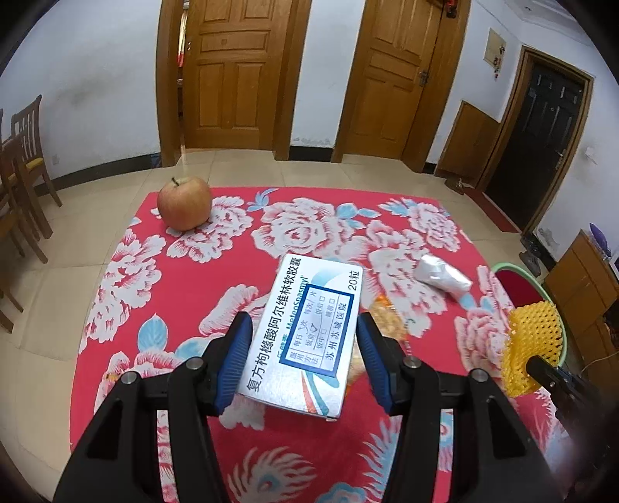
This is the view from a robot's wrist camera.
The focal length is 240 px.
the white box width estimate ... 4.7 centimetres.
range to the white box ... 10.0 centimetres.
